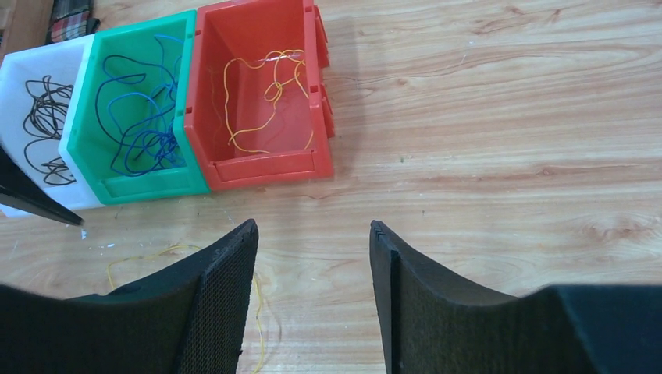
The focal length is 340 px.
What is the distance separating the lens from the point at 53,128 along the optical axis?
393 millimetres

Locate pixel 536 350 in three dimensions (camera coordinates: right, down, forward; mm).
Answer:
(24, 19, 38)

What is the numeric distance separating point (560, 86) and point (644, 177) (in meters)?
0.10

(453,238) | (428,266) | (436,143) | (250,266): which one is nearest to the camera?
(428,266)

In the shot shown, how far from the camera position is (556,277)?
260mm

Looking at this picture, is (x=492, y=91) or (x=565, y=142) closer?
(x=565, y=142)

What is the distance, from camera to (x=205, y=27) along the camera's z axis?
327mm

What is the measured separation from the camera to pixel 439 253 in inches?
11.20

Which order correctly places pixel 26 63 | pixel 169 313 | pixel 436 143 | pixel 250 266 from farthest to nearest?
1. pixel 26 63
2. pixel 436 143
3. pixel 250 266
4. pixel 169 313

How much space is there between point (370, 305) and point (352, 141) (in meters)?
0.16

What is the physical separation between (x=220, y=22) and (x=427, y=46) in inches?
8.57

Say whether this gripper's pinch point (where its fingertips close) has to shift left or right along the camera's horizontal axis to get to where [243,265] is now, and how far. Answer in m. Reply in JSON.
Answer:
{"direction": "left", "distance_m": 0.025}

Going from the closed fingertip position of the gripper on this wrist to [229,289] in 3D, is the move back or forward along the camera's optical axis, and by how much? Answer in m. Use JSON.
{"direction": "back", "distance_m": 0.044}

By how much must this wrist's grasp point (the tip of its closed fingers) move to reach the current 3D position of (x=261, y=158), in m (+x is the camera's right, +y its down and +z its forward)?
(-0.053, -0.043, 0.151)

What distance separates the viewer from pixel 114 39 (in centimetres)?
35.3

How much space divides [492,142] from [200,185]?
0.902 ft

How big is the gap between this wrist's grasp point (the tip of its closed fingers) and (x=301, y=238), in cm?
17.0

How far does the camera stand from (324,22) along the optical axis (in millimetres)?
398

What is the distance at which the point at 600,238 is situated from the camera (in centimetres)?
26.2

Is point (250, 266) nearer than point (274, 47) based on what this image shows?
Yes

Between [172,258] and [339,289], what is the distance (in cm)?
17.3

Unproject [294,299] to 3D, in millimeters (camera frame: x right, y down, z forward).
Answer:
(-29, 102, 297)

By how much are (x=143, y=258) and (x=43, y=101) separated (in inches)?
8.97

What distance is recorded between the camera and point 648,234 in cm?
25.7

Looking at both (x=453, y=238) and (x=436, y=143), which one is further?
(x=436, y=143)

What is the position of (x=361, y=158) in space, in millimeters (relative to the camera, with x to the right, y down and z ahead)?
(33, -26, 329)

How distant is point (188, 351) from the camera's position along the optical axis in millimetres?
75
